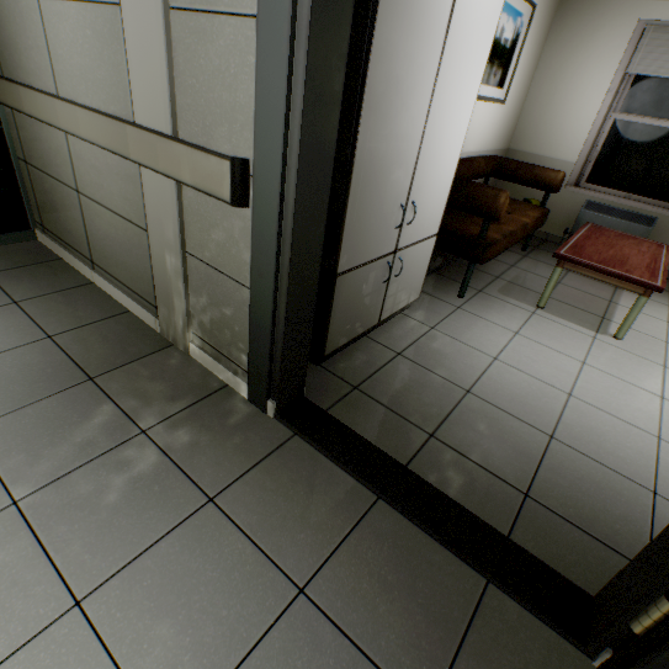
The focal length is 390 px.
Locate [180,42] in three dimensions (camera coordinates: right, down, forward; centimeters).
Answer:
(-59, -112, 150)

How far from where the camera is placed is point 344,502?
1.69m

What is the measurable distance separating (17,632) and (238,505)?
72cm

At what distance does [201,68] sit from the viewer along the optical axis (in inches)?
58.2

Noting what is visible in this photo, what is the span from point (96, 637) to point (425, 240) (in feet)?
8.49

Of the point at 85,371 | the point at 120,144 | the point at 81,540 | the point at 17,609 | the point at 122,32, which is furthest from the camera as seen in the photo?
the point at 85,371

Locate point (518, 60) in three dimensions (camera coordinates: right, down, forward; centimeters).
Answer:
(198, -296, 420)

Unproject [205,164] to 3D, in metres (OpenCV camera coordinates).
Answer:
(-0.52, -0.69, 1.58)

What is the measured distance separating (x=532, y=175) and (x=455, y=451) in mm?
3834

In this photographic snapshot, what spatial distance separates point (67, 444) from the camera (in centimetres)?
174

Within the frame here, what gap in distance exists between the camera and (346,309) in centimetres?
229

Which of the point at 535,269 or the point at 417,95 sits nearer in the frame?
the point at 417,95

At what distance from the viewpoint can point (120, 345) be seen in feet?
7.64

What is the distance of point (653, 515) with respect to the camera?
1846 millimetres

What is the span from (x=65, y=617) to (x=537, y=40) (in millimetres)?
6180

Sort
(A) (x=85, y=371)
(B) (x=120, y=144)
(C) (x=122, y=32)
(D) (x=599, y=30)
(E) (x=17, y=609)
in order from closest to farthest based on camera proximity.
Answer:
(E) (x=17, y=609), (C) (x=122, y=32), (B) (x=120, y=144), (A) (x=85, y=371), (D) (x=599, y=30)

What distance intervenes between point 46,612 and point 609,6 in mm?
6595

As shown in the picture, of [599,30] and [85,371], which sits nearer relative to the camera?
[85,371]

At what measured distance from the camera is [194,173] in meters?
1.65

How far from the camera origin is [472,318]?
3.22 metres

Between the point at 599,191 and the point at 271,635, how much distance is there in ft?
19.1

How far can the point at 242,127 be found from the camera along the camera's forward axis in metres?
1.46

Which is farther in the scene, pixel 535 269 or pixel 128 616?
pixel 535 269
